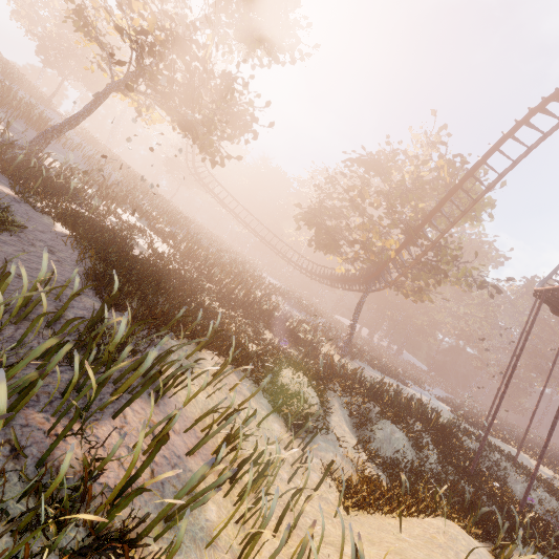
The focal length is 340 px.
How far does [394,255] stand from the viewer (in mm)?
24199

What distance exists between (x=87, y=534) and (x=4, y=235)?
23.8 ft

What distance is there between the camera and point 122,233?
15120 millimetres

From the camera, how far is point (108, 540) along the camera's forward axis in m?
3.09

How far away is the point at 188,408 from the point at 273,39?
20.0 meters

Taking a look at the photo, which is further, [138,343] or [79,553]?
[138,343]

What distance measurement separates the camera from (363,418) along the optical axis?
13.7 m

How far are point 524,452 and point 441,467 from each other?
22.3 meters

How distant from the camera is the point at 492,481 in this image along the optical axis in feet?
58.5

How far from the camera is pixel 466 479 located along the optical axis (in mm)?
14700

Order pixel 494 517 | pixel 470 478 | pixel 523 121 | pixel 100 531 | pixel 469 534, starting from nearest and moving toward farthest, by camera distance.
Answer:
pixel 100 531
pixel 469 534
pixel 494 517
pixel 470 478
pixel 523 121

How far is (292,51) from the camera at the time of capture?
62.9ft

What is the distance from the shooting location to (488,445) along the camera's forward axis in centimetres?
2220

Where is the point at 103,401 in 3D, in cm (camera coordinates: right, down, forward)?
(-238, 163, 473)

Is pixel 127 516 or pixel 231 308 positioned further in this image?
pixel 231 308

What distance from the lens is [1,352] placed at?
398 cm

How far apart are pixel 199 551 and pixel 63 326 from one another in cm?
320

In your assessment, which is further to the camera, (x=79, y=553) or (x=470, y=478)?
(x=470, y=478)

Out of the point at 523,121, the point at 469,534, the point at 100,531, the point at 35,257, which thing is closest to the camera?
the point at 100,531

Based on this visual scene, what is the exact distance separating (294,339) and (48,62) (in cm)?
4459

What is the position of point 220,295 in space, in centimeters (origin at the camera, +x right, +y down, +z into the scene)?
(-306, 78, 1788)

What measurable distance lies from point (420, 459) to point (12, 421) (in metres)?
14.7

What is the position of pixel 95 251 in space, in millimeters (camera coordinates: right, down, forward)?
(-5696, -912, 10604)
